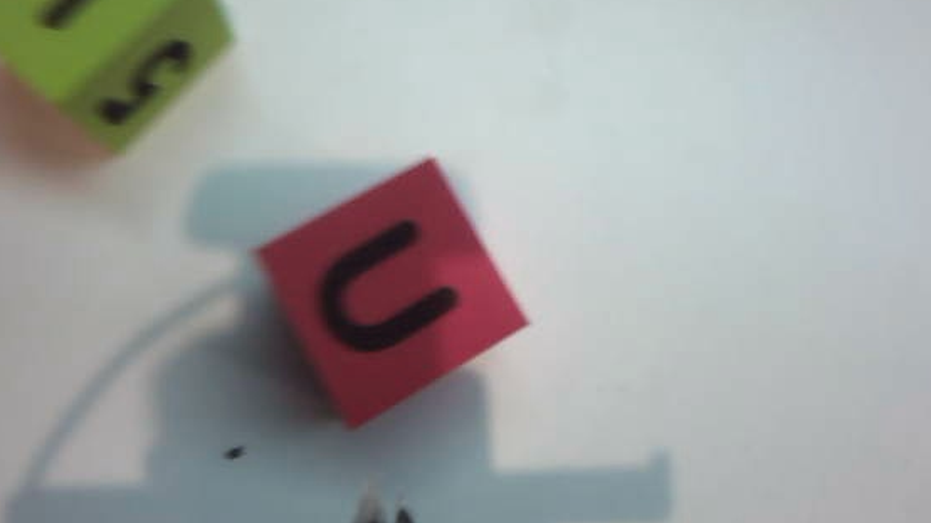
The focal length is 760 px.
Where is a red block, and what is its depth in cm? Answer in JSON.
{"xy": [394, 296], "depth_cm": 18.8}
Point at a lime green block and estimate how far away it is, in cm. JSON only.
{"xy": [99, 10], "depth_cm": 19.2}
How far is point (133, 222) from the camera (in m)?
0.23
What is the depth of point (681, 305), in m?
0.25
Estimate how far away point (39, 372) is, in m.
0.22
